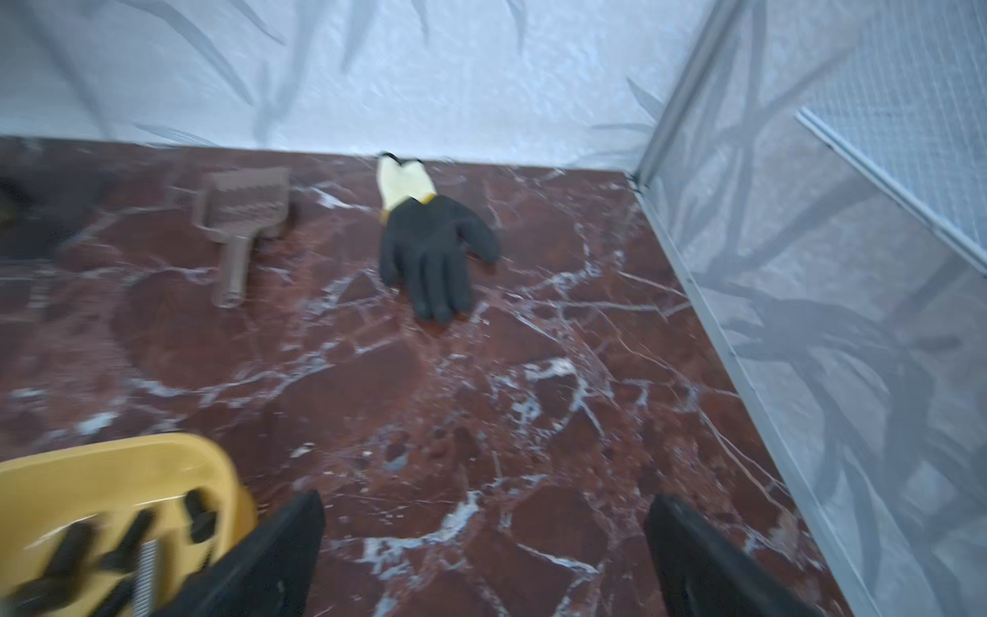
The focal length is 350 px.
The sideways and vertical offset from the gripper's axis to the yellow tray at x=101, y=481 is 0.244 m to the left and 0.102 m down.
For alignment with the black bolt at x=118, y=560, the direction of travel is left.
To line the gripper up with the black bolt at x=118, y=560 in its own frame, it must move 0.136 m down.
